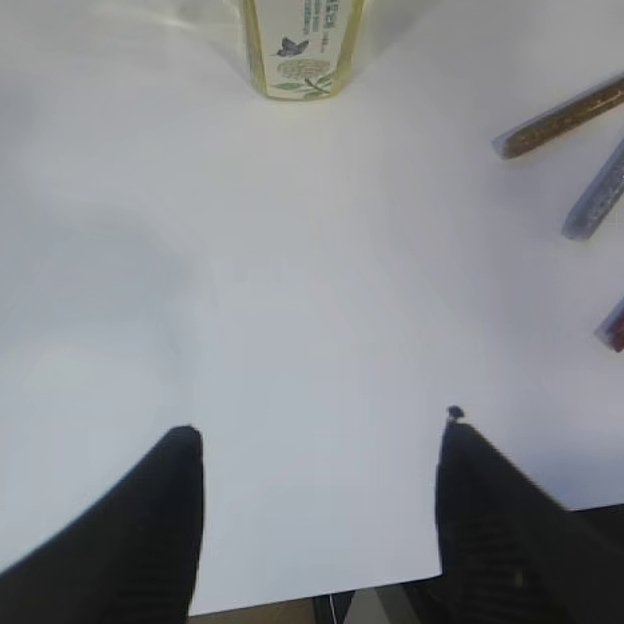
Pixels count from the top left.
How much more forward travel do the fingers need to be level with the bottle at <301, 40>? Approximately 0.245 metres
The bottle at <301, 40> — how much sideways and how much up or down to line up? Left: 0.008 metres, up: 0.075 metres
